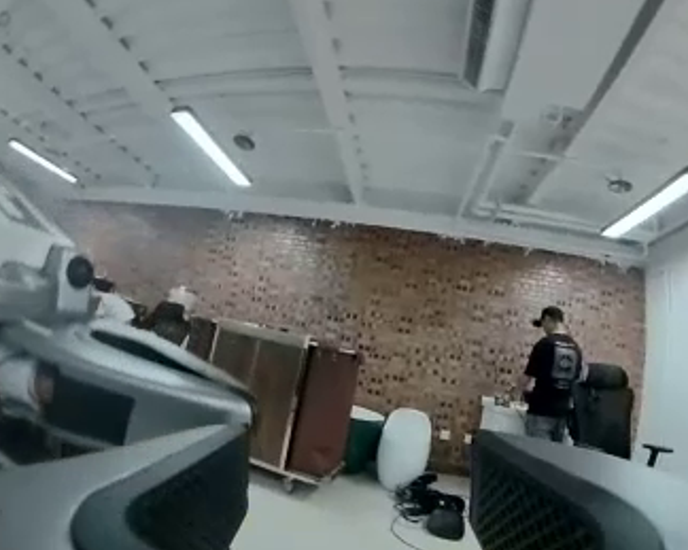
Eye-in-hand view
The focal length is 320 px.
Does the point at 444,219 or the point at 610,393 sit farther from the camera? I'd go with the point at 444,219.
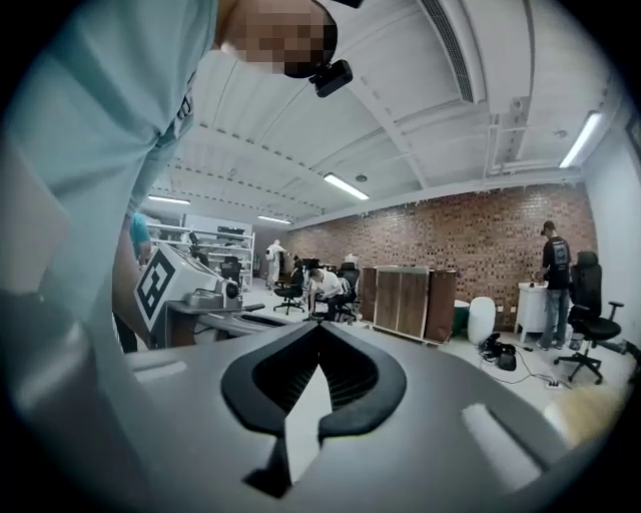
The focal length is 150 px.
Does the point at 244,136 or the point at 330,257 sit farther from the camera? I'd go with the point at 330,257.
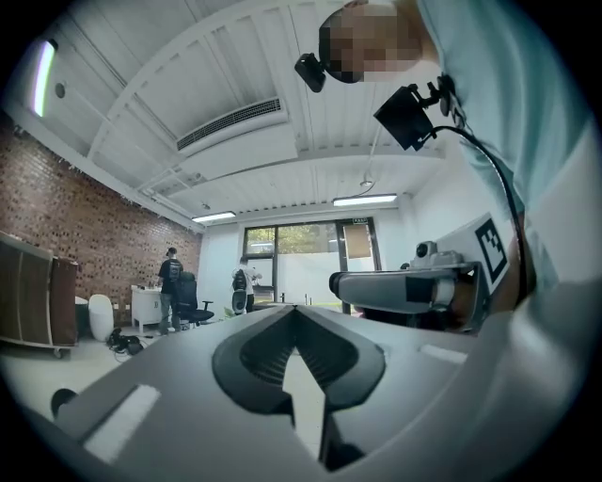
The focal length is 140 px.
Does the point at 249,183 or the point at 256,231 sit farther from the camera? I'd go with the point at 256,231.
